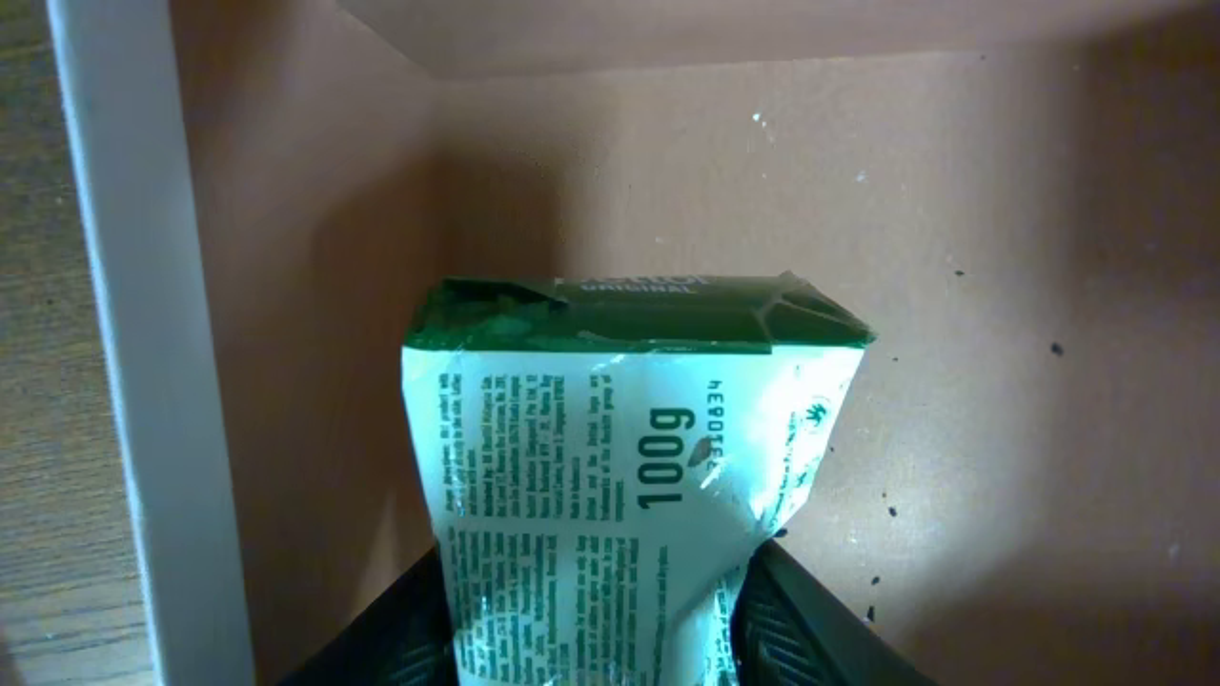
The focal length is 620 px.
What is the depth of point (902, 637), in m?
0.15
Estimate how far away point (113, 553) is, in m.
0.17
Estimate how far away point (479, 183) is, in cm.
14.4
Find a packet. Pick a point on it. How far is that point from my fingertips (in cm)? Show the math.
Where the fingertips would meet: pixel (605, 563), depth ≈ 9.5 cm
Packet: pixel (624, 401), depth ≈ 6.7 cm
Forward = object depth - fingertip depth = 6.7 - 9.5 = -2.8 cm
Right of the fingertips ≈ 0.2 cm
Down from the fingertips ≈ -2.8 cm
Total distance = √(forward² + right² + down²) = √((-2.8)² + 0.2² + (-2.8)²) = 4.0 cm
